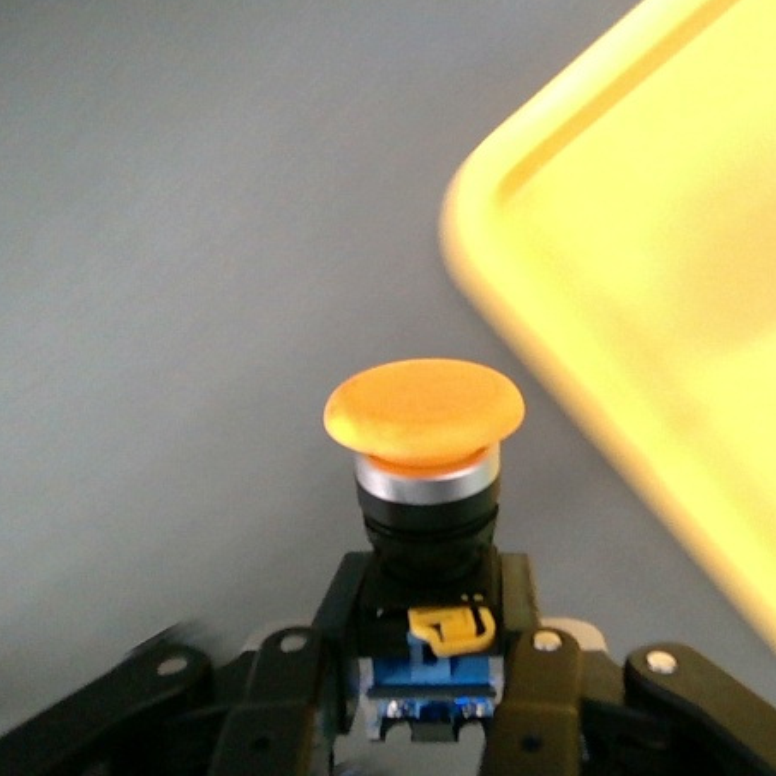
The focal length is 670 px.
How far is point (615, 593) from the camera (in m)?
0.345
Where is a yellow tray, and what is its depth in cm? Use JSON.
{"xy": [718, 232], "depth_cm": 27.7}
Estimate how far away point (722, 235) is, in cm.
27.7
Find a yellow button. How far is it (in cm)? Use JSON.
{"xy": [413, 411], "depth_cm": 12.0}
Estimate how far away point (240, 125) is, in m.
0.265
